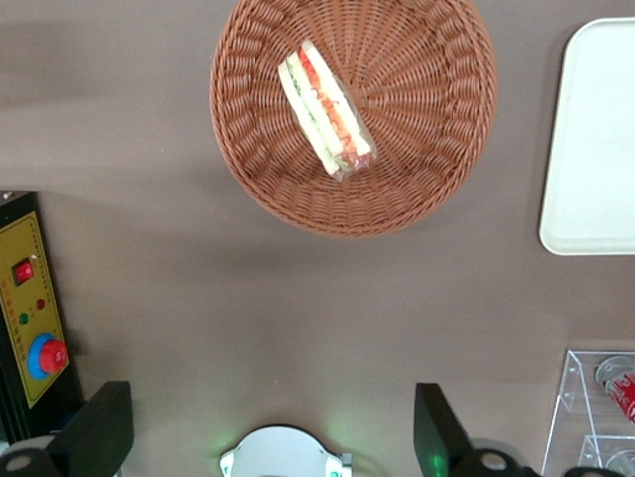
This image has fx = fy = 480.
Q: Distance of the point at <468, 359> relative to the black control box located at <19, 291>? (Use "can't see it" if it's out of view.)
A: 0.584 m
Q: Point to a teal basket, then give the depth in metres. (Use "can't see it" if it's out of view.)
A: can't see it
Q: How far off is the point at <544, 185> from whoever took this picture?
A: 0.567 m
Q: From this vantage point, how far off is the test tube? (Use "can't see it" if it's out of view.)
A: can't see it
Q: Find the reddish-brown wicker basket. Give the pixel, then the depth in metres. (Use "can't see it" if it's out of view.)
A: <433, 55>, 0.508 m
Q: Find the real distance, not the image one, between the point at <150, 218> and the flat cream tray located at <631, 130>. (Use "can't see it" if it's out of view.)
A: 0.579 m
